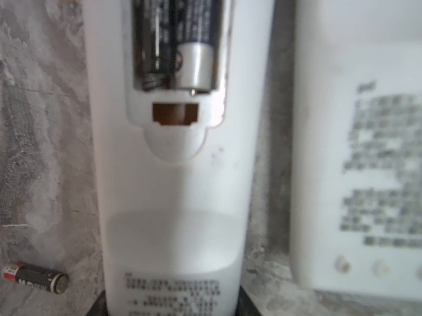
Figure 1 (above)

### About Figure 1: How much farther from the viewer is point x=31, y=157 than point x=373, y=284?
1.2 in

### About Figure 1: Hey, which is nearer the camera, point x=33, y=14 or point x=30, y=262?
point x=33, y=14

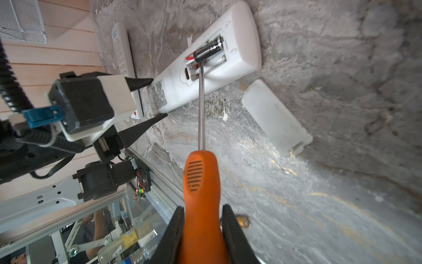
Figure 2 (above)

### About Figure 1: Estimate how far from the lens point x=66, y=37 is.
3.2 in

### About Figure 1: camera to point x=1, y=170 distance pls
4.0 in

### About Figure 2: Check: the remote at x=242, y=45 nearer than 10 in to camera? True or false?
true

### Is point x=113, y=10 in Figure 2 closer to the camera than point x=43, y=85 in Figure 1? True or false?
false

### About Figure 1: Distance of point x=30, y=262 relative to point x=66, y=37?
4.9 in

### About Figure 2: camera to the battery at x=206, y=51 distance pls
4.6 in

